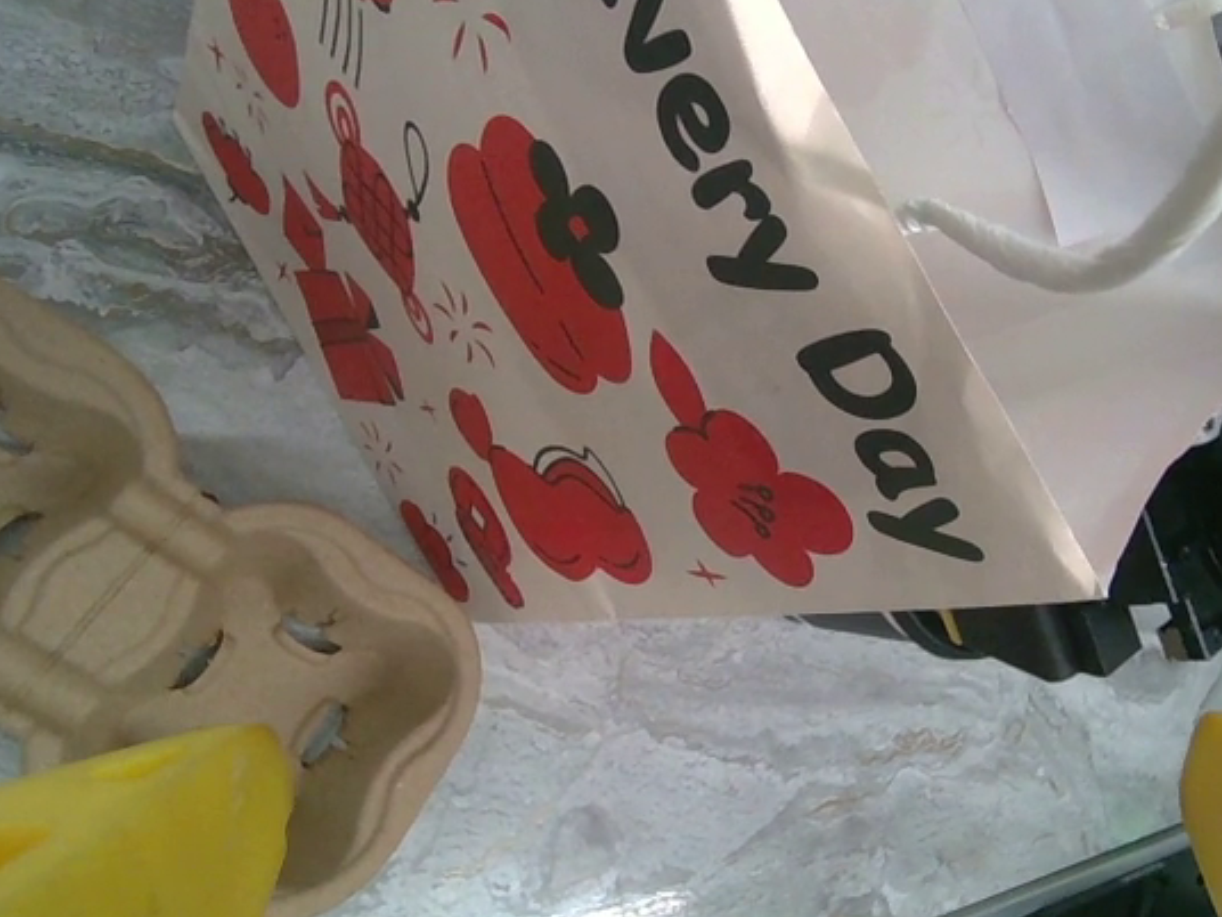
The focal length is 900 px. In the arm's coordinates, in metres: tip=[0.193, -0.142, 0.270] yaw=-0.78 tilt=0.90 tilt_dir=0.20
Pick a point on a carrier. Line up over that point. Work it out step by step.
Carrier: pixel (185, 614)
Spot straight below the gripper: (293, 702)
Error right in the picture ≈ -0.037 m
Error up in the picture ≈ 0.026 m
Picture right, in the arm's axes = (cos(yaw), sin(yaw)) = (cos(-0.78), sin(-0.78)) = (0.711, -0.703)
Picture up, in the arm's axes = (-sin(yaw), cos(yaw)) = (0.703, 0.711)
Move = error right * picture right + error up * picture up = -0.037 * (0.711, -0.703) + 0.026 * (0.703, 0.711) = (-0.008, 0.044) m
Target = tip + move = (0.193, -0.142) + (-0.008, 0.044) = (0.185, -0.098) m
Distance to move = sqrt((-0.008)^2 + 0.044^2) = 0.045 m
Already lined up (within 0.02 m)? 0.045 >= 0.02, so no
